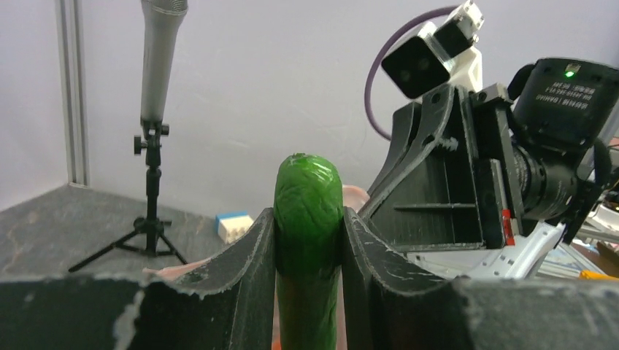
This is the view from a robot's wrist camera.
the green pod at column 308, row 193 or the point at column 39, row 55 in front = the green pod at column 308, row 193
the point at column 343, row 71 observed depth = 59.2 centimetres
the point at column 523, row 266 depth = 39.5 centimetres
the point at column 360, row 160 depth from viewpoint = 64.3 centimetres
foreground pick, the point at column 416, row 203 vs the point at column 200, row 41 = the point at column 416, row 203
